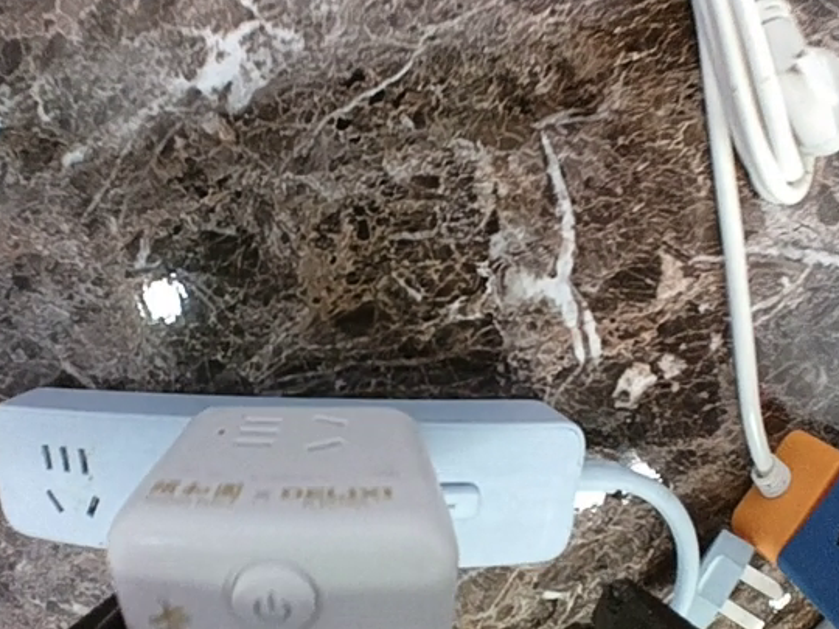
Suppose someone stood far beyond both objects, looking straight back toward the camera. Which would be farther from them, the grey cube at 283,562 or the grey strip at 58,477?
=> the grey cube
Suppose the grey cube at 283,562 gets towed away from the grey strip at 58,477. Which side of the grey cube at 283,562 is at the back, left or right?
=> left
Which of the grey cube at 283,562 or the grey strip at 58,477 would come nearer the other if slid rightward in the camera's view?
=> the grey strip
